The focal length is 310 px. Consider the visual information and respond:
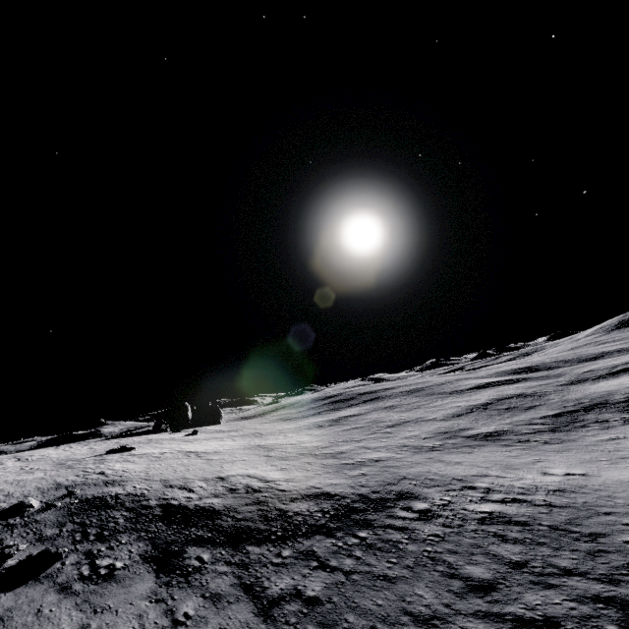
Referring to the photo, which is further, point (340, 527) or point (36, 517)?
point (36, 517)

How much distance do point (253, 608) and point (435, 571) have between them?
7.68 m

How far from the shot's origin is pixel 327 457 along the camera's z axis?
1291 inches

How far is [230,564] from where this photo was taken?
16.1m

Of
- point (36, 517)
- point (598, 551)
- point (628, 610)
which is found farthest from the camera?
point (36, 517)

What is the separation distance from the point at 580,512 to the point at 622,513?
1523 millimetres

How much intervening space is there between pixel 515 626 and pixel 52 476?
37.0 meters

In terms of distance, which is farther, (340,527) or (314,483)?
(314,483)

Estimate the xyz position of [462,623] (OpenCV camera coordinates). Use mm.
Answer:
(4894, 10227, 10406)

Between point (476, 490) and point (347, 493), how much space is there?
27.6ft

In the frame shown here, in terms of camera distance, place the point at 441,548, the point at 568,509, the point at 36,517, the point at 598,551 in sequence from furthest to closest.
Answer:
the point at 36,517, the point at 568,509, the point at 441,548, the point at 598,551

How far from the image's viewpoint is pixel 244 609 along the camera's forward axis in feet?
42.3

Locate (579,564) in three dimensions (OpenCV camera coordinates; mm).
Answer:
(9850, 9301, 11695)

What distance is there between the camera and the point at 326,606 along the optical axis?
1225cm

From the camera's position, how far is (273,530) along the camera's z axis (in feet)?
61.8

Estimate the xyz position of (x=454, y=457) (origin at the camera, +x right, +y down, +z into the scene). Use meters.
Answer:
(11.58, 11.82, 26.00)

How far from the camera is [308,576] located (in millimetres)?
14273

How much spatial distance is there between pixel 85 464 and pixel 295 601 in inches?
1314

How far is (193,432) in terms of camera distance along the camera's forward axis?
222 feet

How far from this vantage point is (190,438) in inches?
2394

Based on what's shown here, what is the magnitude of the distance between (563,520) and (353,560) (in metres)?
9.91

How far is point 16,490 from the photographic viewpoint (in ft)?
85.0

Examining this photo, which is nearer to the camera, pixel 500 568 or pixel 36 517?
pixel 500 568
